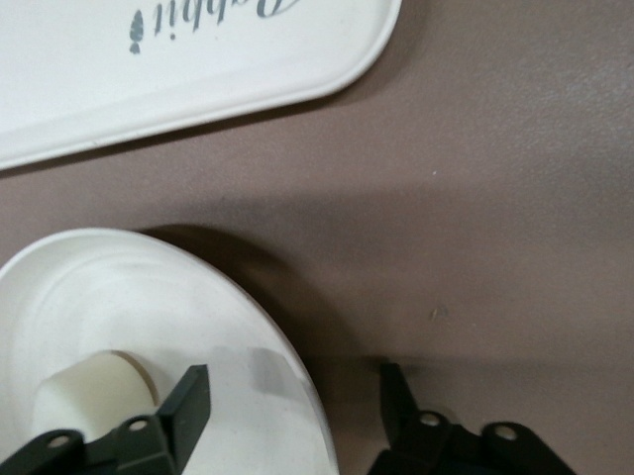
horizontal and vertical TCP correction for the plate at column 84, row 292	Left 10.8 centimeters, then up 2.9 centimeters.
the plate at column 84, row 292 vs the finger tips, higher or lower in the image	Higher.
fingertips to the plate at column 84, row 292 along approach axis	3.4 centimeters.
